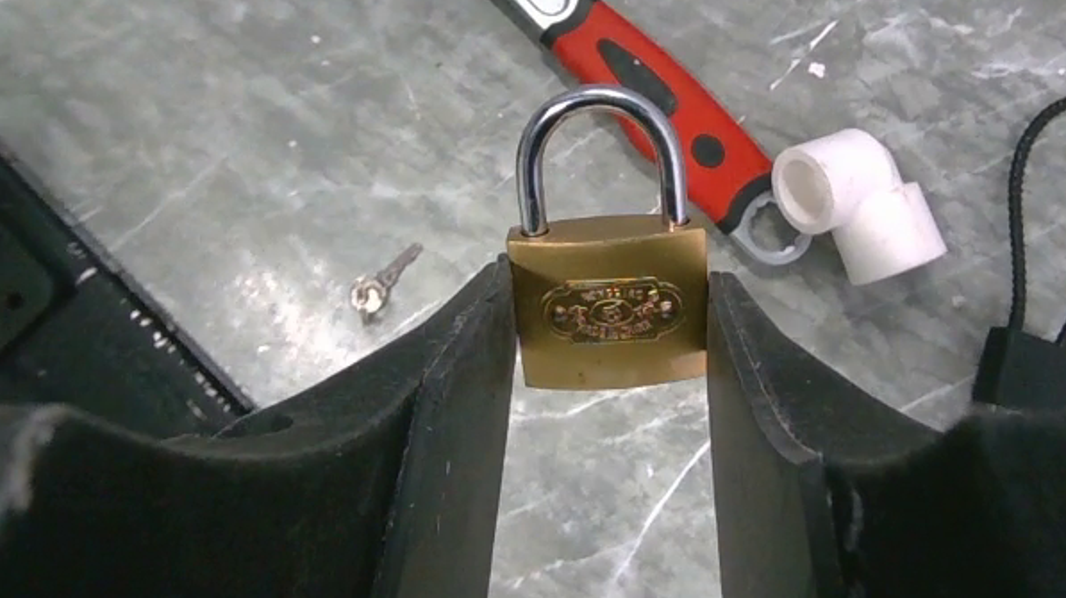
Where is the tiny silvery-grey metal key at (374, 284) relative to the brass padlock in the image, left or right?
left
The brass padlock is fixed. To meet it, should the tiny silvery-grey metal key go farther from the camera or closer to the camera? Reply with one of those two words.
closer
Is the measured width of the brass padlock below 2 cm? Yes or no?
no
